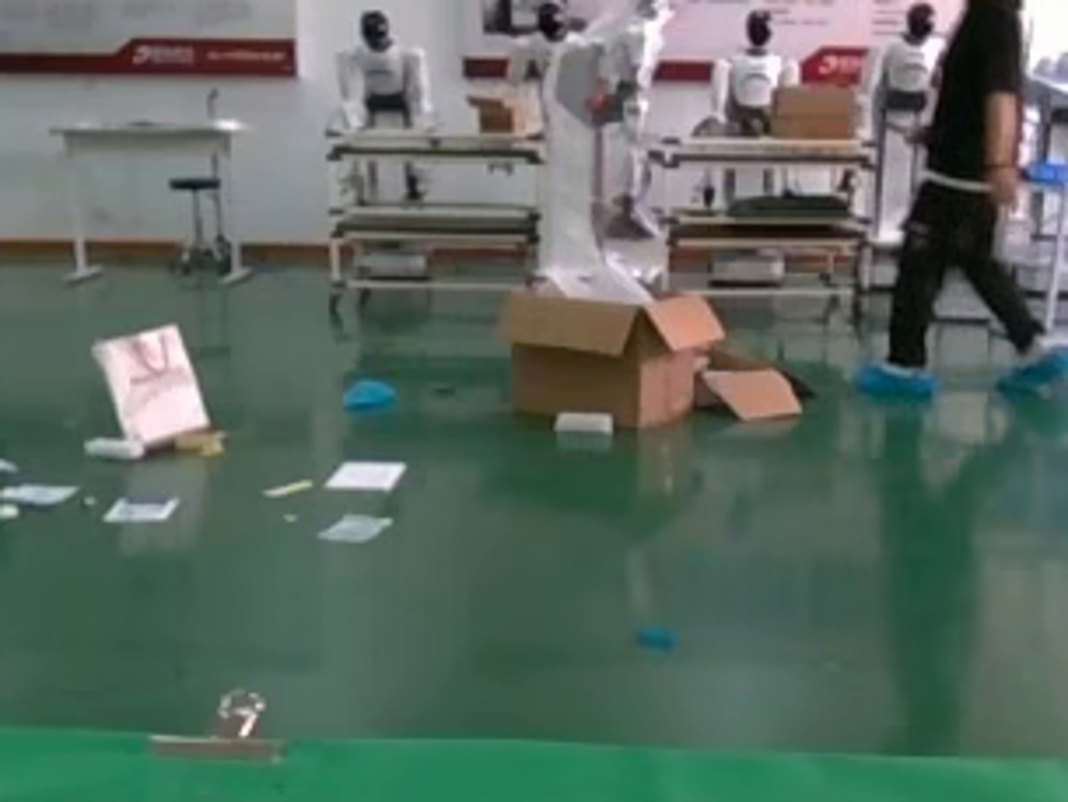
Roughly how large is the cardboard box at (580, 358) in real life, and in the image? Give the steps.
True size ≈ 64.4 cm
Edge pixels: (512, 357), (697, 361)
Apparent size = √((697 - 512)² + (361 - 357)²) = 185 px
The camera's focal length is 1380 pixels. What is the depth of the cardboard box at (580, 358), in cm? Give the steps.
Distance from the camera = focal length × true size / apparent size = 1380 × 64.4 / 185 = 480.4 cm
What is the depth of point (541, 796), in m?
0.73
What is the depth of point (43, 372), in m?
5.39
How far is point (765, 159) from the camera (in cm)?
712.9
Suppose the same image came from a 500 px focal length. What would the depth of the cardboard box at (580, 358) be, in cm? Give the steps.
Distance from the camera = focal length × true size / apparent size = 500 × 64.4 / 185 = 174.1 cm
